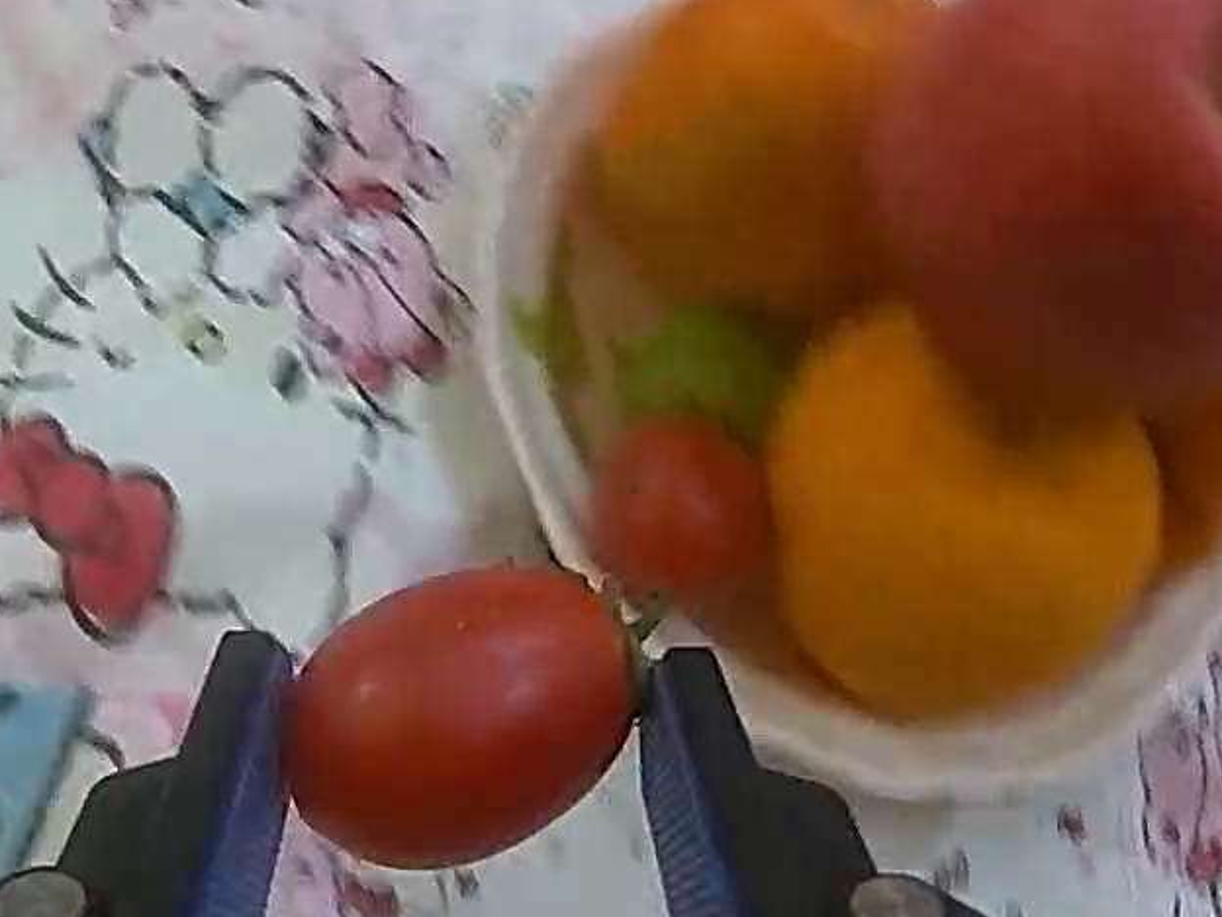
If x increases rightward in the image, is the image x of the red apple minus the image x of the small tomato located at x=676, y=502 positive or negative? positive
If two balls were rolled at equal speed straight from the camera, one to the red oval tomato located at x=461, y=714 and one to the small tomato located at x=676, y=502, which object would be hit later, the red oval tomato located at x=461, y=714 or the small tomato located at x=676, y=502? the small tomato
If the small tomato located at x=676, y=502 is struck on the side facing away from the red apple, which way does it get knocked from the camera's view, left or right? right
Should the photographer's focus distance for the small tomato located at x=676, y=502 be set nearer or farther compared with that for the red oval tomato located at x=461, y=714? farther
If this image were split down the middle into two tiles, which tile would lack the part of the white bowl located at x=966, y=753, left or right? left
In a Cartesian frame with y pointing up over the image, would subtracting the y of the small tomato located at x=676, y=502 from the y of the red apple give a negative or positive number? positive
